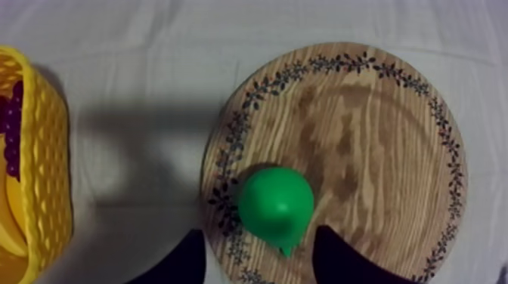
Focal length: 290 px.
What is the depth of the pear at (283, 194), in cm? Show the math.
Physical size ≈ 7.3 cm
Endpoints: (255, 236), (299, 172)
Size in pixels = sqrt((299 - 255)^2 + (236 - 172)^2) = 78 px
Distance = focal length * physical size / size in pixels = 290 * 7.3 / 78 = 27.1 cm
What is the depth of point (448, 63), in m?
0.328
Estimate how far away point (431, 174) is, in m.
0.304
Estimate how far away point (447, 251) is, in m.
0.290
